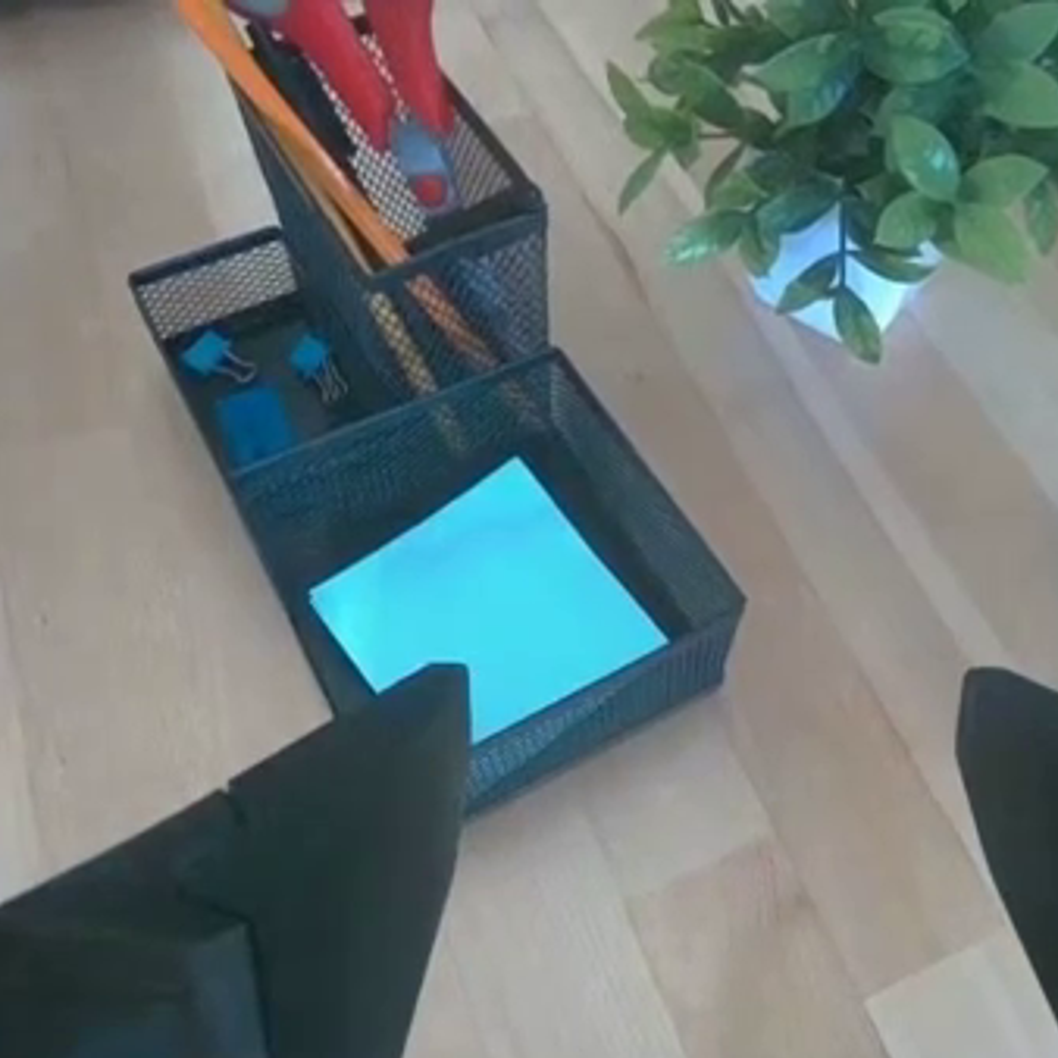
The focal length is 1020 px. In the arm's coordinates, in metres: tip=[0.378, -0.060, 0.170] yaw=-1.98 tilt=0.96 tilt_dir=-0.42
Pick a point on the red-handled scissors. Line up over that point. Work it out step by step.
Red-handled scissors: at (364, 79)
Spot straight below the gripper: (648, 1031)
Offset right in the picture ≈ -0.076 m
Offset up in the picture ≈ 0.192 m
Picture right, in the arm's axes = (cos(yaw), sin(yaw)) = (cos(-1.98), sin(-1.98)) = (-0.398, -0.917)
Picture up, in the arm's axes = (-sin(yaw), cos(yaw)) = (0.917, -0.398)
Move = offset right × picture right + offset up × picture up = -0.076 × (-0.398, -0.917) + 0.192 × (0.917, -0.398) = (0.206, -0.007) m
Goal = tip + move = (0.378, -0.060) + (0.206, -0.007) = (0.584, -0.067) m
Length of the move = √(0.206² + (-0.007)²) = 0.206 m
Lined up before the move (within 0.02 m)? 0.206 ≥ 0.02, so no
